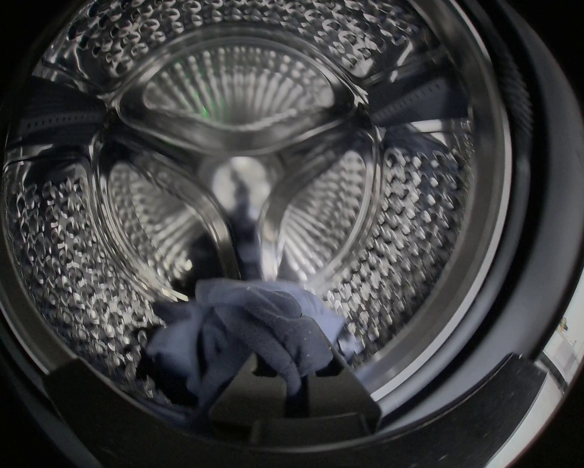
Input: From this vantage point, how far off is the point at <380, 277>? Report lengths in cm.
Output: 24.3 cm
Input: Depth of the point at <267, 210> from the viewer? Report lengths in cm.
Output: 22.6 cm
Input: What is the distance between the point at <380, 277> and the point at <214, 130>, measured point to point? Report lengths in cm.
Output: 33.8 cm
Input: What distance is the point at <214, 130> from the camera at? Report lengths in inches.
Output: 6.8 in
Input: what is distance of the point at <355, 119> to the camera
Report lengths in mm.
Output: 213 mm
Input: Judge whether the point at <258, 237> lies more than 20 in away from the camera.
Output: No
